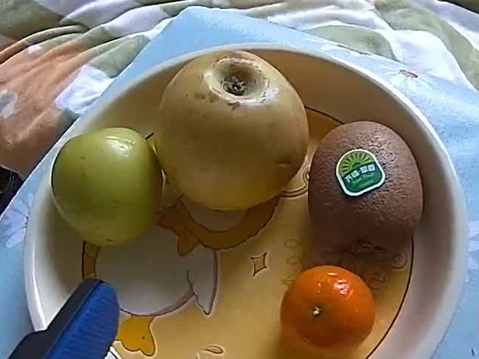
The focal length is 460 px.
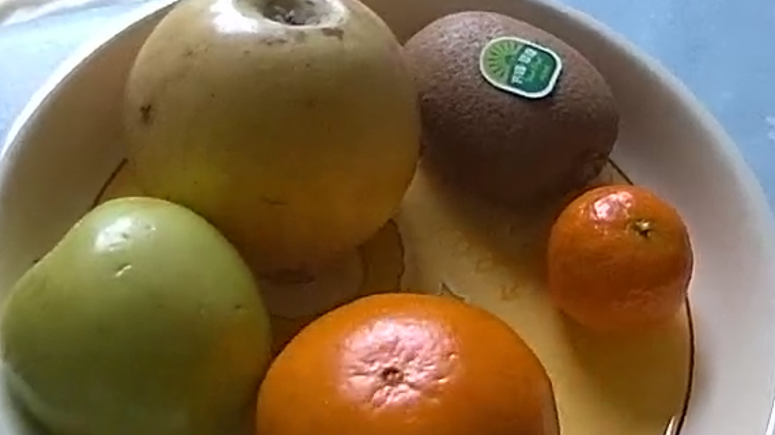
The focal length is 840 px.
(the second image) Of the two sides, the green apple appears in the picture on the left.
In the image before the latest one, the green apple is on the left.
